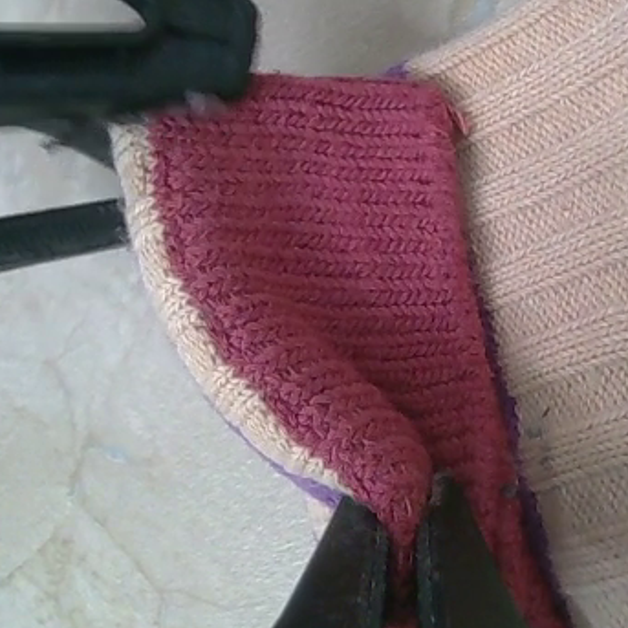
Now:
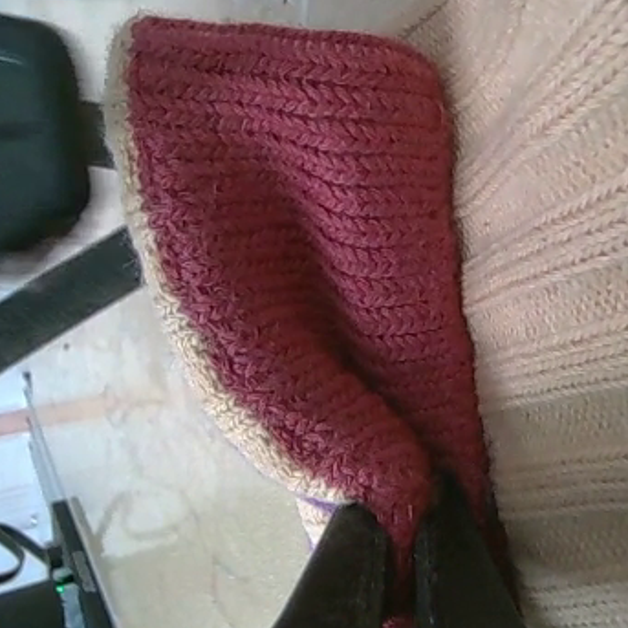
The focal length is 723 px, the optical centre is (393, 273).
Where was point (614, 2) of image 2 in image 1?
moved
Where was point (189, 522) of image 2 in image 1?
[50, 399]
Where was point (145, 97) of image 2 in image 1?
moved
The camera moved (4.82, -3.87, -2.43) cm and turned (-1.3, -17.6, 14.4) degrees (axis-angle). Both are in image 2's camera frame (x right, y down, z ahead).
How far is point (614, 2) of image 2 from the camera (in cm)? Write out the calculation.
Match in image 1: it moved, so can't triangulate
Estimated depth ≈ 7.6 cm
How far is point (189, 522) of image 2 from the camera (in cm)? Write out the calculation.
Match in image 1: (50, 399)
Lens distortion: small
Without the rotation = (50, 399) rotated by (1.3, 17.6, -14.4) degrees = (328, 420)
Shift in x = 328 − 189 = 139 px
Pixels from centre = 328 − 393 = -65 px
Depth = (focal length × move right − pixels from centre × move ahead) ÷ shift = (723 × 4.82 − (-65) × (-2.43)) ÷ 139 = (3484.86 − 157.95) ÷ 139 = 3326.91 ÷ 139 = 23.9 cm
